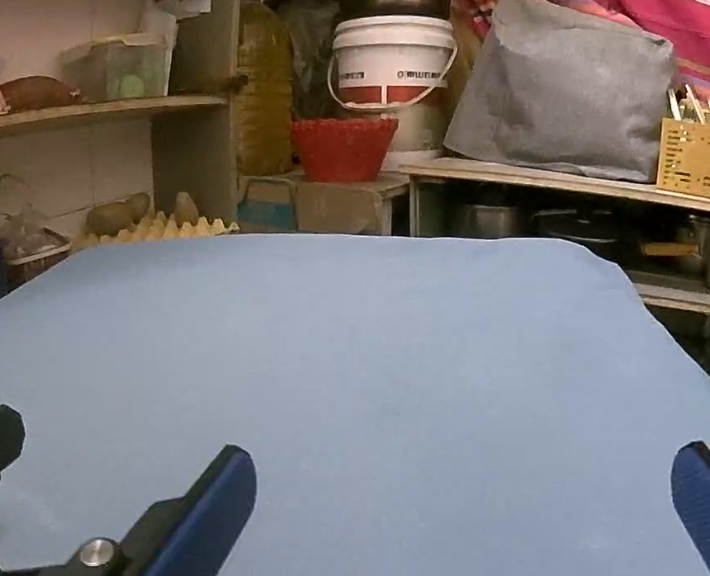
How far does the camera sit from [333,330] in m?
0.41

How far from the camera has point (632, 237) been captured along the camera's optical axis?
88.9cm

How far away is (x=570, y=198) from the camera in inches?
38.03

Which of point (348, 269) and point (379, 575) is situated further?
point (348, 269)

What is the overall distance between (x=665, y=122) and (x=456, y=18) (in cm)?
67.3

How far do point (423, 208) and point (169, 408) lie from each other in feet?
2.55

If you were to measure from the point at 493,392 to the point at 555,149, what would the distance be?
2.504ft

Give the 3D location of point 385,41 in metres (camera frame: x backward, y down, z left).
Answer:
(-1.068, -0.562, -0.050)

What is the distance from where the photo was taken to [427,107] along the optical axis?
114.0 centimetres

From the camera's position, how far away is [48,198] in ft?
2.95

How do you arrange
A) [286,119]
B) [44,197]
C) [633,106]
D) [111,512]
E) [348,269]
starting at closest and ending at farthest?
[111,512]
[348,269]
[633,106]
[44,197]
[286,119]

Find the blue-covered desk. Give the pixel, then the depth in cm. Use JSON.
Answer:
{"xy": [376, 384], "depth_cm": 32.9}

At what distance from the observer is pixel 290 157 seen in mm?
1225

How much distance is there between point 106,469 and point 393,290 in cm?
31.7

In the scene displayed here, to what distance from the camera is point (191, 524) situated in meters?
0.09

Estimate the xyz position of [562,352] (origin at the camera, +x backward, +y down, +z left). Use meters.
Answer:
(-0.351, 0.048, -0.152)

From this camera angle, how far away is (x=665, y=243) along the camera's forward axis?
2.762ft

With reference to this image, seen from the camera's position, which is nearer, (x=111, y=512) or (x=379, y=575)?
(x=379, y=575)
